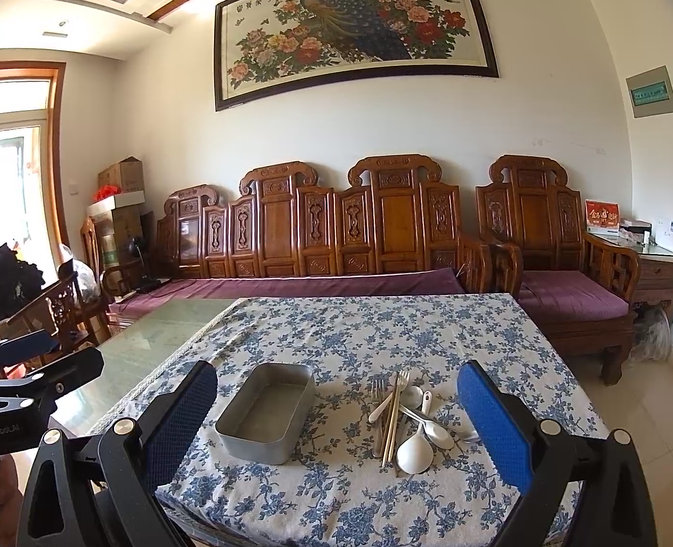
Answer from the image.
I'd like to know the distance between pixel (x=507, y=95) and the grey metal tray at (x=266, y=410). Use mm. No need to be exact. 1917 millimeters.
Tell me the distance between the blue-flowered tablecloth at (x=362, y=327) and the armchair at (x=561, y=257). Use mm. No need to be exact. 1354 millimeters.
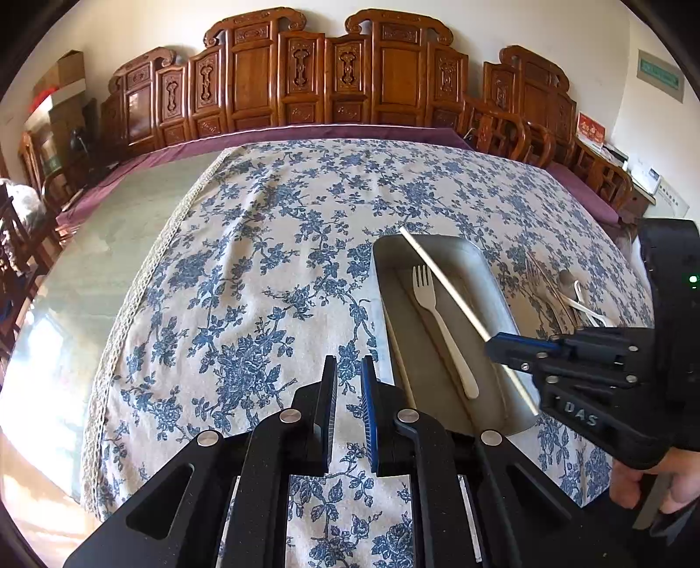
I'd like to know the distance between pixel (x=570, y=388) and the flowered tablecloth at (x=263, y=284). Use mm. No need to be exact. 295 millimeters.
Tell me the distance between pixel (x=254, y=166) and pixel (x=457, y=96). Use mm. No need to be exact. 1145 millimeters.
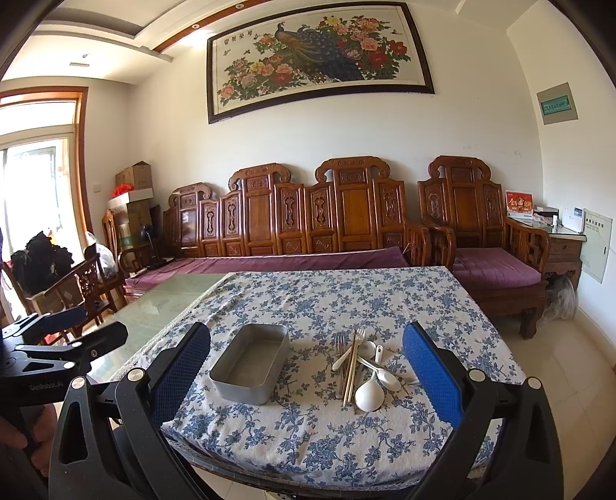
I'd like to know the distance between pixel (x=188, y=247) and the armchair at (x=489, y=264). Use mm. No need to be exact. 2261 millimeters.
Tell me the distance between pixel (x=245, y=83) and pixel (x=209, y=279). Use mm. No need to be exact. 1586 millimeters.
